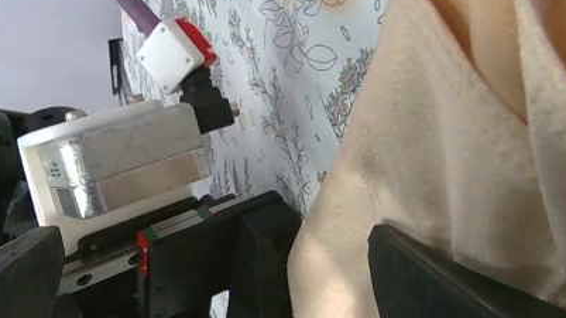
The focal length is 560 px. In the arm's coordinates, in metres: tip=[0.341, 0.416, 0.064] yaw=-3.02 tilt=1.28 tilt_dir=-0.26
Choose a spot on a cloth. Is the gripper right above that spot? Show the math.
Cloth: pixel (507, 139)
Spot straight below the gripper: (333, 214)
Gap right in the picture ≈ 0.055 m
Gap up in the picture ≈ 0.050 m
Picture right, in the arm's axes = (cos(yaw), sin(yaw)) = (cos(-3.02), sin(-3.02)) = (-0.993, -0.121)
Picture up, in the arm's axes = (-sin(yaw), cos(yaw)) = (0.121, -0.993)
Move = gap right * picture right + gap up * picture up = 0.055 * (-0.993, -0.121) + 0.050 * (0.121, -0.993) = (-0.049, -0.056) m
New position = tip + move = (0.341, 0.416) + (-0.049, -0.056) = (0.292, 0.360) m
Distance to move = sqrt((-0.049)^2 + (-0.056)^2) = 0.074 m
Lined up (within 0.02 m)? 0.074 >= 0.02, so no
